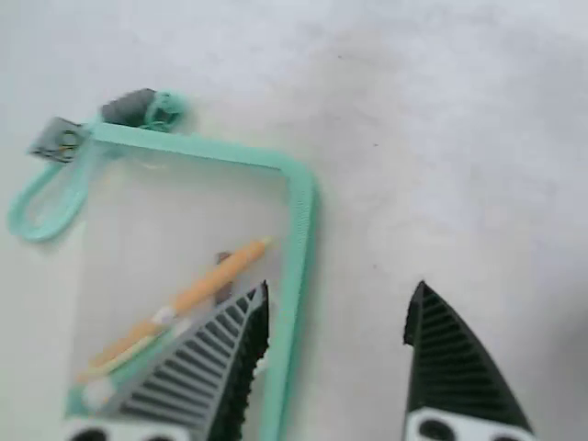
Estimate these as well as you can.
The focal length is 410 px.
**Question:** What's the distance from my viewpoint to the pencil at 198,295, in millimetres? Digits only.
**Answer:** 237

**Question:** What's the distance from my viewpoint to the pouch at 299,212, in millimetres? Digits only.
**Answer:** 222

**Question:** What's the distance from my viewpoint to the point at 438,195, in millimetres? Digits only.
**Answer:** 218

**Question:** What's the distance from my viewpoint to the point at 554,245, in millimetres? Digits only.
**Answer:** 206

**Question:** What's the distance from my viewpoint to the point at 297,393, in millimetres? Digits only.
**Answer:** 234

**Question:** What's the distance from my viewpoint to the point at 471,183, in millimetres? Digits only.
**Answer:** 215

